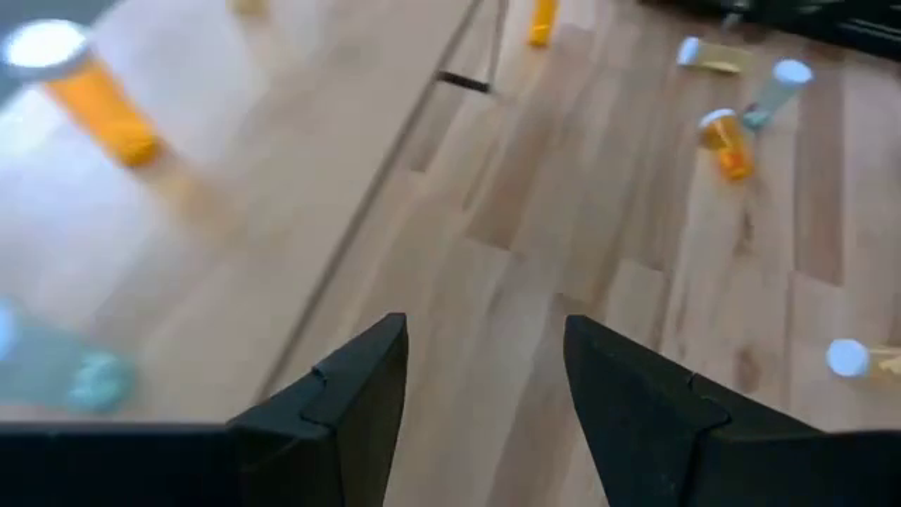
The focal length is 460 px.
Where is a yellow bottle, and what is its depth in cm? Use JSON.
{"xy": [721, 127], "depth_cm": 41.0}
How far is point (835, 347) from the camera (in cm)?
33.3
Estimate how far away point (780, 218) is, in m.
0.390
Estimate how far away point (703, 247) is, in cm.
37.6
